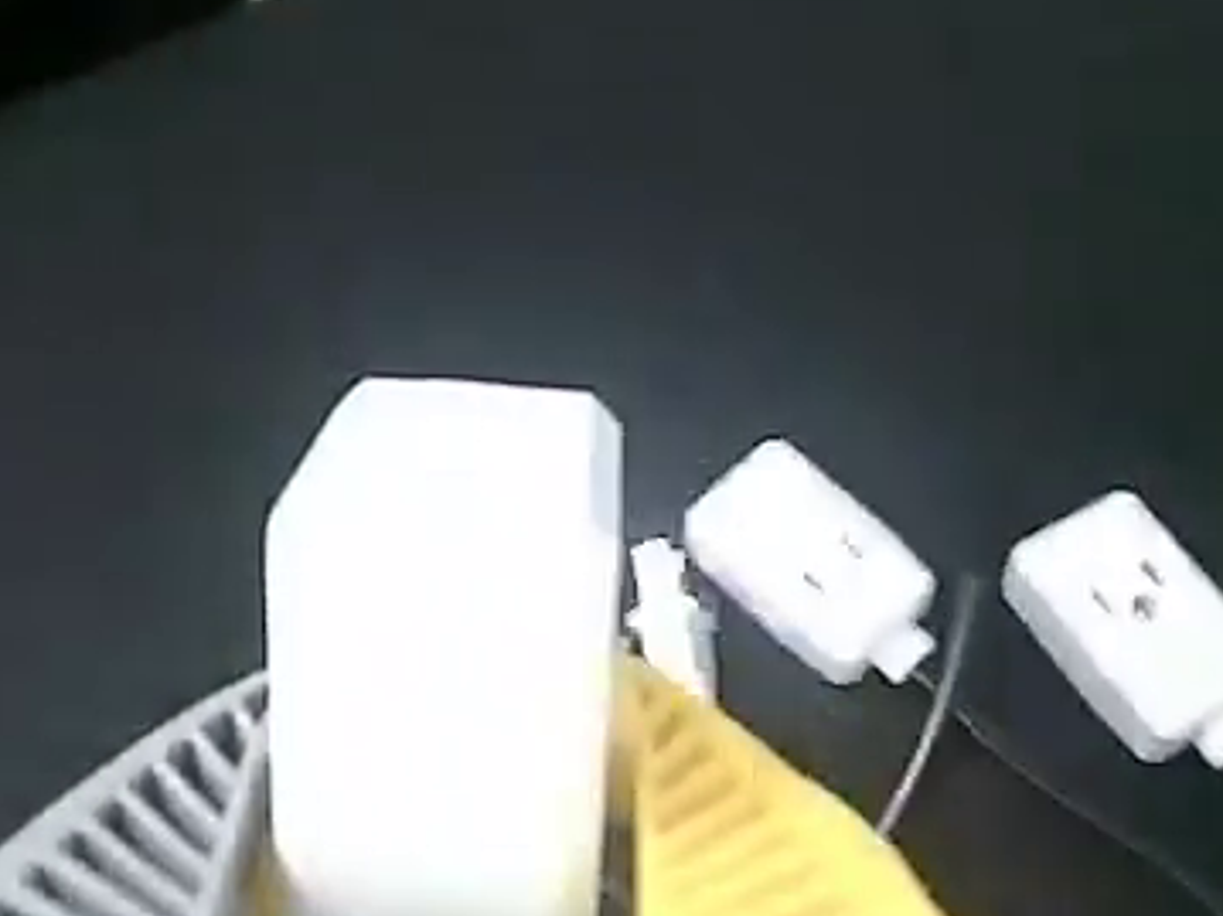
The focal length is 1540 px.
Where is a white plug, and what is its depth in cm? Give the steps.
Position in the image: (1112, 597)
Opposite edges: (1080, 693), (1212, 585)
Size in pixels = √((1212 - 1080)² + (693 - 585)²) = 171 px
Actual size ≈ 3.3 cm
Depth = focal length · actual size / size in pixels = 1540 · 3.3 / 171 = 29.7 cm
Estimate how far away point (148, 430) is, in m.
0.40
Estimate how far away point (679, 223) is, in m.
0.40
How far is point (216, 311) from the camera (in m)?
0.41
